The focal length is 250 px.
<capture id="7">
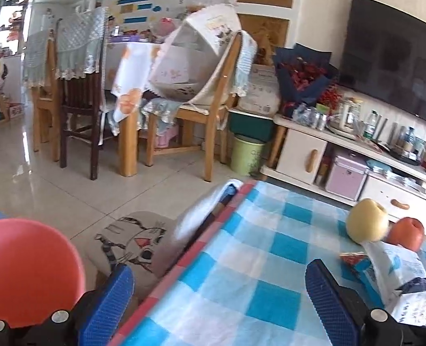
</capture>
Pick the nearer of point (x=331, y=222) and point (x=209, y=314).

point (x=209, y=314)

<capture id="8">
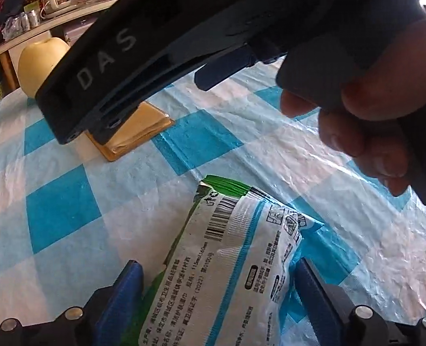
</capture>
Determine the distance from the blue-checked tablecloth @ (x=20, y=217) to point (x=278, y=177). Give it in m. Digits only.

0.189

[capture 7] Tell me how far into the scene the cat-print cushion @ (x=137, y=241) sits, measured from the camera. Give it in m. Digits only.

0.570

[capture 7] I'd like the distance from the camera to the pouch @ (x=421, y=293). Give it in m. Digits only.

0.169

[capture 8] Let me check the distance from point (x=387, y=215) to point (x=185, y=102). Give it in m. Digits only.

0.192

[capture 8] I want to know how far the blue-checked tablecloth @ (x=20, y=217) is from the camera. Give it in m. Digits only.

0.141

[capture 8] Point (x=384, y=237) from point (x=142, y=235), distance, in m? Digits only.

0.151

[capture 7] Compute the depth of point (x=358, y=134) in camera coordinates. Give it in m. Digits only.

1.381

